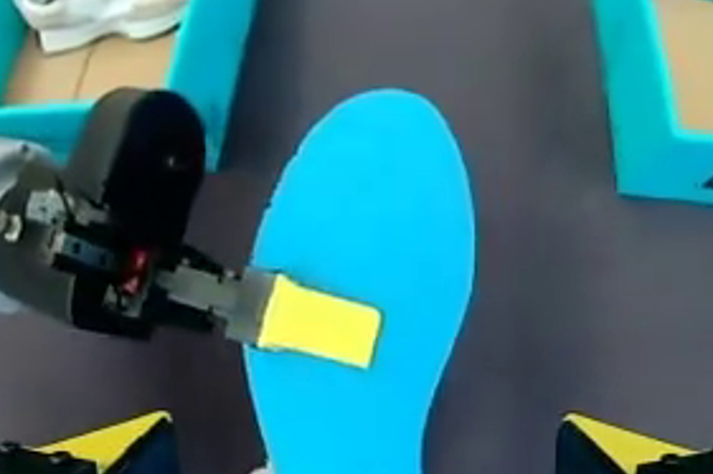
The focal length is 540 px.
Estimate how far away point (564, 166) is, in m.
0.510
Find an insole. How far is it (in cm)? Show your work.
Position in the image: (369, 216)
Opposite edges: (243, 354), (437, 380)
Size in pixels = √((437 - 243)² + (380 - 354)²) = 196 px
Physical size ≈ 7.4 cm
Depth = focal length × physical size / size in pixels = 540 × 7.4 / 196 = 20.4 cm
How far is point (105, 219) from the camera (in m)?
0.179
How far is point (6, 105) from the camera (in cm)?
58.9
